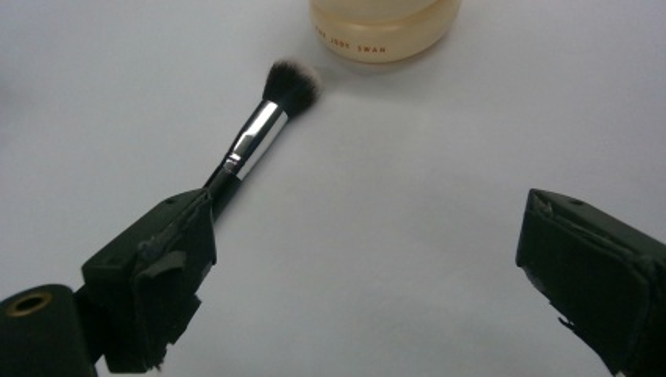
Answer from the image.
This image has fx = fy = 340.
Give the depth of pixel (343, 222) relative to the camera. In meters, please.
Roughly 0.193 m.
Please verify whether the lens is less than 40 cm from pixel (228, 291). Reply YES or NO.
YES
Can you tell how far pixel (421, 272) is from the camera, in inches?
Roughly 6.9 in from the viewpoint.
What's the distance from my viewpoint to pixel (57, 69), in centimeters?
About 30.3 cm.
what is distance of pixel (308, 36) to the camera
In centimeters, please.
Around 25.7 cm.
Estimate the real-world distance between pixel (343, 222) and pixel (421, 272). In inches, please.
Looks like 2.0 in.
